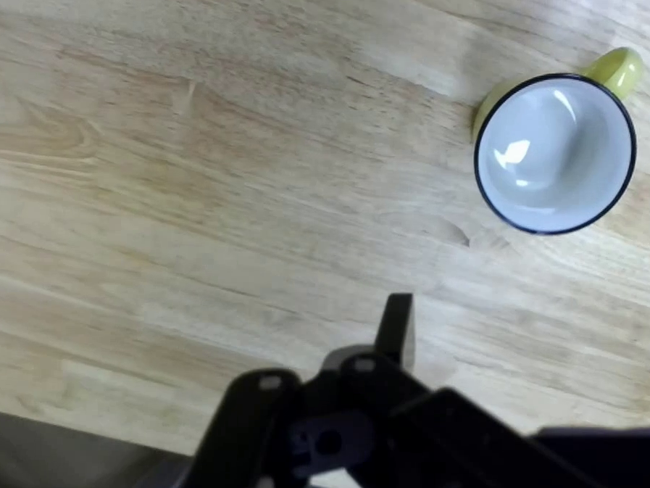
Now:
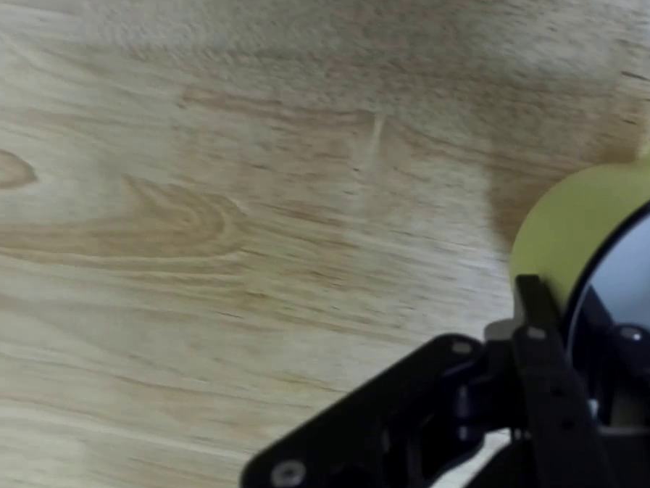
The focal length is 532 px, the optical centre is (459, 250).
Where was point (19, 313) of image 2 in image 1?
out of view
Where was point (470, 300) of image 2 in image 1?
[250, 210]
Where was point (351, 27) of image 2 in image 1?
[176, 24]
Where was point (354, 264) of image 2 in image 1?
[173, 176]
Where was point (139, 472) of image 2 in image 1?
[8, 309]
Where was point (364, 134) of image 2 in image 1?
[182, 92]
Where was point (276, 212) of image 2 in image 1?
[120, 135]
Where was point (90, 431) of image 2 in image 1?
out of view
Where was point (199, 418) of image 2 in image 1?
[57, 273]
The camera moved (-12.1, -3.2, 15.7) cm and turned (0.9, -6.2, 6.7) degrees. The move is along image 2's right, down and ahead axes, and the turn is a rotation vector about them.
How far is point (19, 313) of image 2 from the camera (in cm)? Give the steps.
Same point in image 1: out of view, so can't triangulate
Depth by eye ≈ 26.3 cm
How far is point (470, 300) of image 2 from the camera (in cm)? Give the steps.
Same point in image 1: (250, 210)
Lens distortion: small
Corrected for the turn = (250, 210) rotated by (-0.9, 6.2, -6.7) degrees = (311, 240)
Parallax in x = 311 - 470 = -159 px
Pixels from centre = 311 - 459 = -148 px
Depth = (focal length · move right - pixels from centre · move ahead) / parallax = (532 · (-12.1) - (-148) · 15.7) / (-159) = (-6437.2 - (-2323.6)) / (-159) = -4113.6 / (-159) = 25.9 cm
